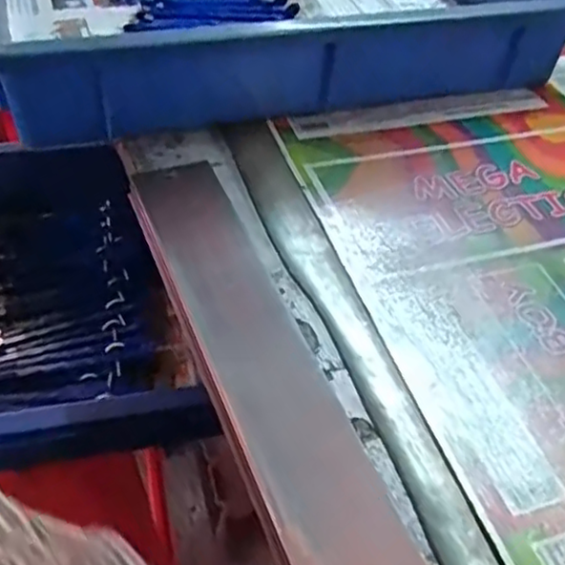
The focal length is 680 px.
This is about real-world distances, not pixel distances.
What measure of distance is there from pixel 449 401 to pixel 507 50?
29.8 centimetres

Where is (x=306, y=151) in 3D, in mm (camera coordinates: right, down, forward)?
(16, -87, 448)

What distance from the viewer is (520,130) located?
490 millimetres

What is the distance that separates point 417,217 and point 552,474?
0.170 m

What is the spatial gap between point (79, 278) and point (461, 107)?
0.335m

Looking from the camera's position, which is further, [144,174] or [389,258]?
[144,174]

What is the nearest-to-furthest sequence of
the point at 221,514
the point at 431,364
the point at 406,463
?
the point at 406,463 < the point at 431,364 < the point at 221,514

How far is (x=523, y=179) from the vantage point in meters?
0.445

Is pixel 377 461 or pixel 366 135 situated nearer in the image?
pixel 377 461

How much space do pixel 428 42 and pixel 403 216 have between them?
14.1 cm

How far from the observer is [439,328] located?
34.8 centimetres

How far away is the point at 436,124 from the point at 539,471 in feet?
0.896

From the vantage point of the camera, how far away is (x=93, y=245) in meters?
0.589

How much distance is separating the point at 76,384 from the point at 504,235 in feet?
1.014

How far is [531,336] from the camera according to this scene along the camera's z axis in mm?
348

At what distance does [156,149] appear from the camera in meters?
0.443

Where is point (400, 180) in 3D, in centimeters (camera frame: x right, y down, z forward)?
(7.6, -6.5, 43.3)

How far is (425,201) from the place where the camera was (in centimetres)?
41.9

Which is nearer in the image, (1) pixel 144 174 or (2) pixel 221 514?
(1) pixel 144 174

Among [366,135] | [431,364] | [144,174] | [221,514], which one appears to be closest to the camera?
[431,364]

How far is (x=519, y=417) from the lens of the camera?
1.027 ft

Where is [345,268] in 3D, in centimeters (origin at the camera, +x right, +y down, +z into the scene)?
(3.5, -0.8, 37.1)

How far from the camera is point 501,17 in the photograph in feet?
1.526
